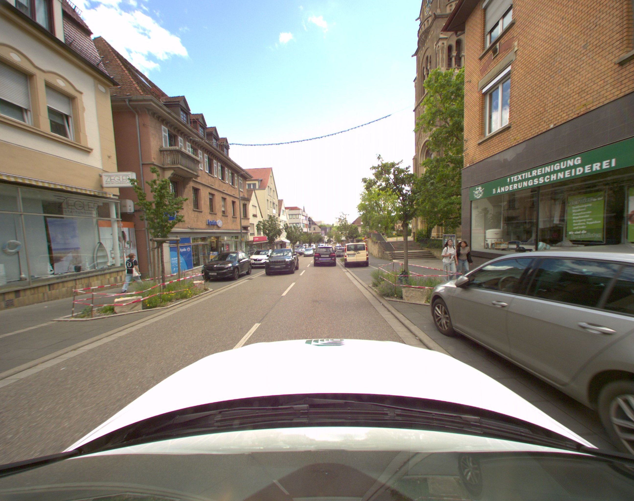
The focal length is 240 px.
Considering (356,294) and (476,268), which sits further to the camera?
(356,294)

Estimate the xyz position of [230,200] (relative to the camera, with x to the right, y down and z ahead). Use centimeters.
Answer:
(-912, -483, 2381)

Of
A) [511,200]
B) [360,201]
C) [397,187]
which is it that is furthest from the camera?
[360,201]

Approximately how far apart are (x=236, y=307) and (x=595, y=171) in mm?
9301

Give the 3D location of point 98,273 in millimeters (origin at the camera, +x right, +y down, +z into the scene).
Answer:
(-9088, 990, 9677)

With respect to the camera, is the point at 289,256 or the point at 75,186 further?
the point at 289,256

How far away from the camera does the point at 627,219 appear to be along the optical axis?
17.5 feet

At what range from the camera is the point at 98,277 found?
970 centimetres

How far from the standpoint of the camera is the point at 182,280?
8844mm

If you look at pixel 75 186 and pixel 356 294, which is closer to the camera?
pixel 356 294

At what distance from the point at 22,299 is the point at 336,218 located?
74.6 ft

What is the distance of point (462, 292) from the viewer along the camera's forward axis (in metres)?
3.37

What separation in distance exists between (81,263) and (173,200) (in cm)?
489

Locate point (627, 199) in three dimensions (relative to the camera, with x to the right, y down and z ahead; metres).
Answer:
(6.88, -1.10, 5.34)

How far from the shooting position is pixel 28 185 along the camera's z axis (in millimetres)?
7537

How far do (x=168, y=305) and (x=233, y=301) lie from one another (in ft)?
6.15

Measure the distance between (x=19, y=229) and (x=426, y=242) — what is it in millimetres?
28058

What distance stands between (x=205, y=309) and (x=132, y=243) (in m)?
9.68

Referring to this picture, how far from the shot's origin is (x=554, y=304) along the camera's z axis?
2095 millimetres

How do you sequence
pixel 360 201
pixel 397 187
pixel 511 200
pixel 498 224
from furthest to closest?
1. pixel 360 201
2. pixel 498 224
3. pixel 511 200
4. pixel 397 187

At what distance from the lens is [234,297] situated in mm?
8180

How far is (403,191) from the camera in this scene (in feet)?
25.6

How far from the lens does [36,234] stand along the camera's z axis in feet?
26.8
